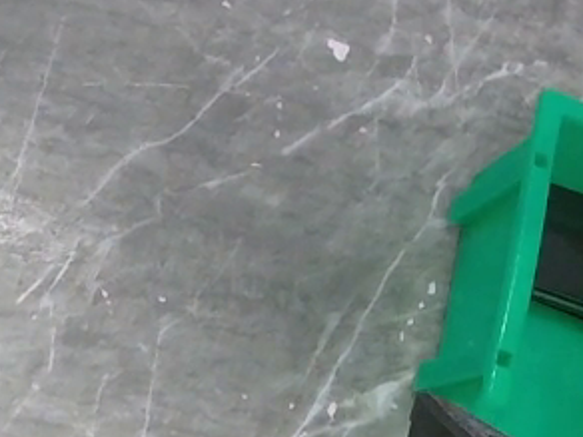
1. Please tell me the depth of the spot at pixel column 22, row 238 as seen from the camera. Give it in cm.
35.3 centimeters.
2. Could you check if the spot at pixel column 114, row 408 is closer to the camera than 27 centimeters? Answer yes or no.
No.
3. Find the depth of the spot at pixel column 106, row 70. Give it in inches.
15.4 inches.
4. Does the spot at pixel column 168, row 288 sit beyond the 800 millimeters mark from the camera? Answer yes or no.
No.
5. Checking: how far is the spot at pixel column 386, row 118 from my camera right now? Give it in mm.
426 millimeters.
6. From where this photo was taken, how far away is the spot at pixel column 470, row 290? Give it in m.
0.377 meters.
